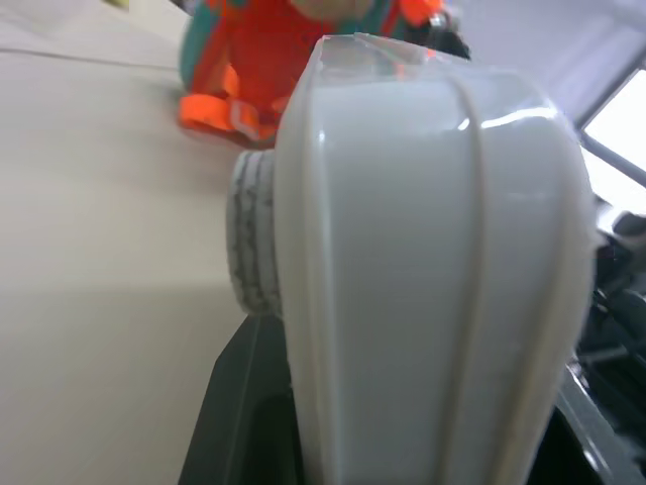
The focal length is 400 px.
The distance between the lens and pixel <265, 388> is 2 in.
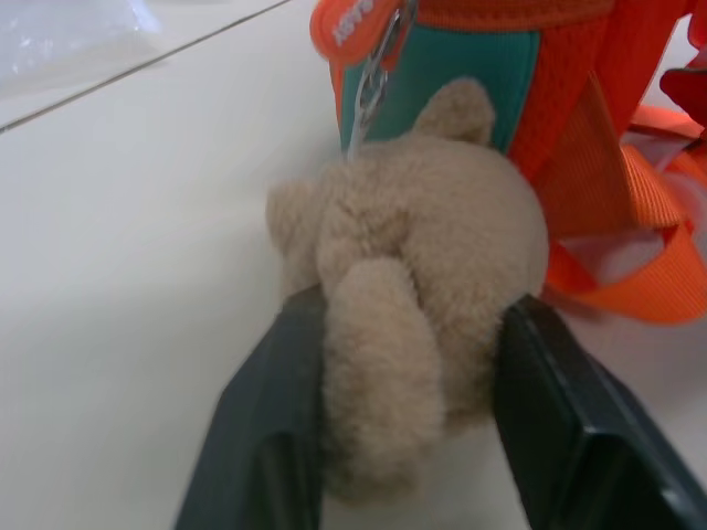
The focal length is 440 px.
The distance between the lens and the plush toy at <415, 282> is 3 in.
